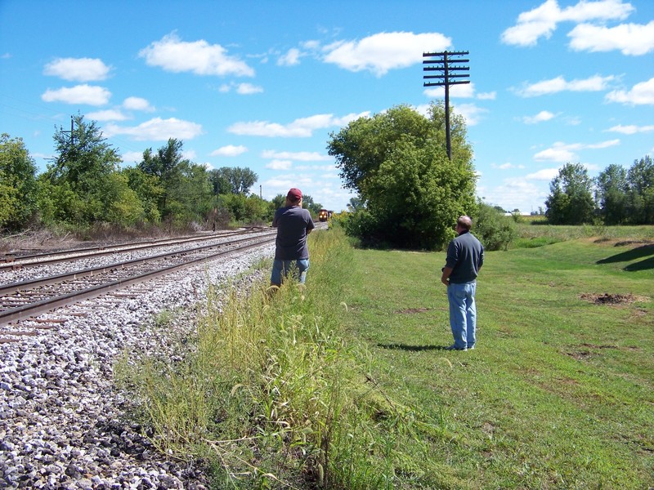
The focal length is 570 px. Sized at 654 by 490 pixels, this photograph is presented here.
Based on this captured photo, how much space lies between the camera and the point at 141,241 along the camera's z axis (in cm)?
3023

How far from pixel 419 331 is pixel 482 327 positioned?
1.36 meters

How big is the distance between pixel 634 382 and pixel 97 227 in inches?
1284

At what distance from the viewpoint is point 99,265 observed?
15.8m

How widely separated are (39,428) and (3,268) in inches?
488

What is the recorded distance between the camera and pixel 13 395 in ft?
16.3

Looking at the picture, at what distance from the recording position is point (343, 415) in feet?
13.6

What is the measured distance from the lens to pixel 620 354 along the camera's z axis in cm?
826

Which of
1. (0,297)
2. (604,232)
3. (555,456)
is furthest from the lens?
(604,232)

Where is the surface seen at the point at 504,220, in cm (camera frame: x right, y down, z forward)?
(1358, -190, 4362)

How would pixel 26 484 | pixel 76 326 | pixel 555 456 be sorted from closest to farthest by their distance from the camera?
pixel 26 484, pixel 555 456, pixel 76 326

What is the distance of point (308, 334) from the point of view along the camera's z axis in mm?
5953

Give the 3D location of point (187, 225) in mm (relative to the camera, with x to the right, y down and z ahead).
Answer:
(-12475, -1719, 51125)

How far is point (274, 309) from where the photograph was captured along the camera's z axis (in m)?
6.46

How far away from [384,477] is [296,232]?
17.0 feet

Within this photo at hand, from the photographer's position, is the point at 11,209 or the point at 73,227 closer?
the point at 11,209

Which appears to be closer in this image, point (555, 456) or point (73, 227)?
point (555, 456)

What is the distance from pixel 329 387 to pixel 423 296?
976 cm

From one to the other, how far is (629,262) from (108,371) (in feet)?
79.3

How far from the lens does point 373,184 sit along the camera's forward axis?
41562mm

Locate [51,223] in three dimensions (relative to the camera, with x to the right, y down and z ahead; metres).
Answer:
(-14.26, -1.12, 29.61)

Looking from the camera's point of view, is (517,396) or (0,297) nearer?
(517,396)

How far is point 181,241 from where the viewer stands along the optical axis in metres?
31.1
